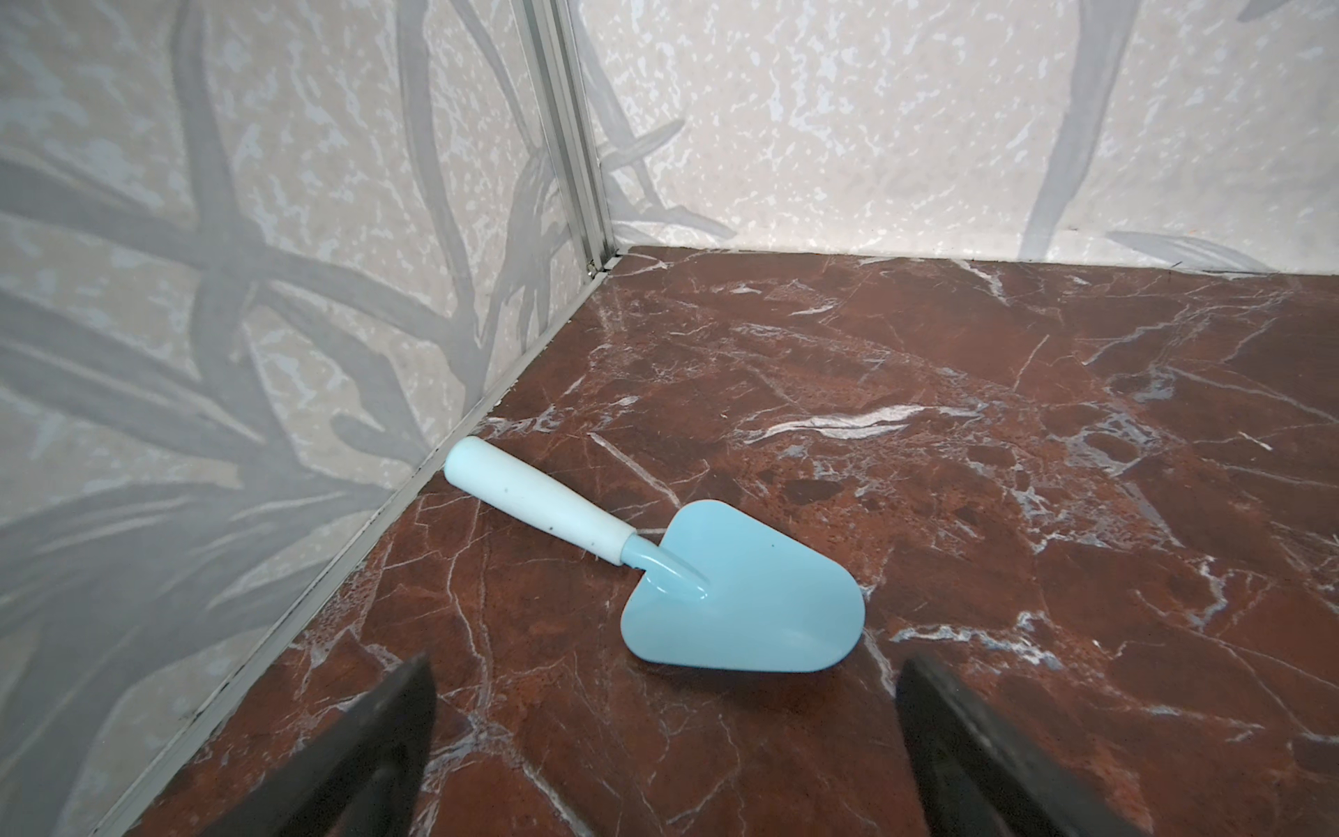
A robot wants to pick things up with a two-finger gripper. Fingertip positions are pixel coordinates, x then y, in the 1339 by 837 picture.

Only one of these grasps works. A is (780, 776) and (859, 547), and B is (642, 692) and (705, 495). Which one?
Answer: B

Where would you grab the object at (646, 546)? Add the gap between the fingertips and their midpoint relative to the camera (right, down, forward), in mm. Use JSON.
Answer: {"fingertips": [[576, 582], [643, 515]], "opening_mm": 42, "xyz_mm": [-26, 57, 220]}

